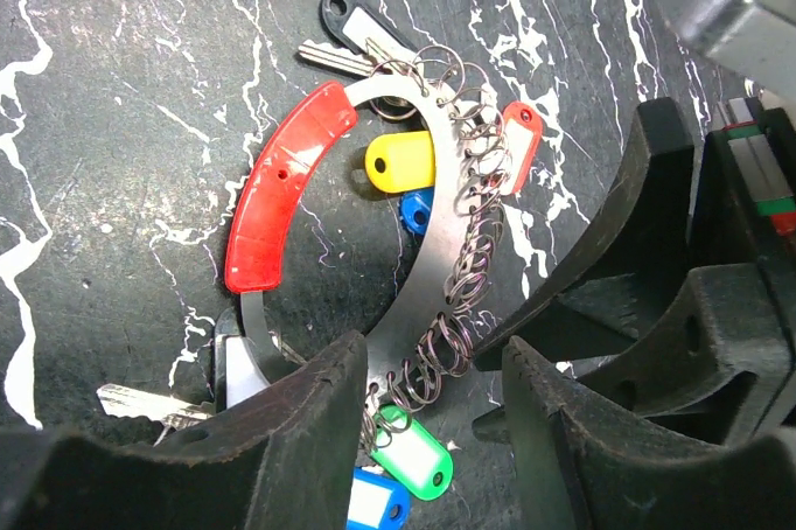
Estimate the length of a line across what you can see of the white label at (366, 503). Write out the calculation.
Physical size ≈ 1.5 cm
Opposite edges: (360, 523), (373, 485)
Apparent size = √((373 − 360)² + (523 − 485)²) = 40 px
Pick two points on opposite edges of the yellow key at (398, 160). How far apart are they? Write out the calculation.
Physical size ≈ 2.2 cm
Opposite edges: (396, 133), (402, 191)
Apparent size = √((402 − 396)² + (191 − 133)²) = 58 px
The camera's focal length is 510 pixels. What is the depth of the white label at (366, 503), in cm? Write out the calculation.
Depth = focal length × physical size ÷ apparent size = 510 × 1.5 ÷ 40 = 19.1 cm
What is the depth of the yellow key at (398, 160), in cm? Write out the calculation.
Depth = focal length × physical size ÷ apparent size = 510 × 2.2 ÷ 58 = 19.3 cm
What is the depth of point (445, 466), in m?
0.21
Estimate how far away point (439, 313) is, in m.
0.21
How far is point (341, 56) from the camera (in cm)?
19.3
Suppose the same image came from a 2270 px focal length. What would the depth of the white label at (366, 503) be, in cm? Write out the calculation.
Depth = focal length × physical size ÷ apparent size = 2270 × 1.5 ÷ 40 = 85.1 cm
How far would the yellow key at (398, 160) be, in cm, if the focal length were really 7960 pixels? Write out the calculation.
Depth = focal length × physical size ÷ apparent size = 7960 × 2.2 ÷ 58 = 301.9 cm
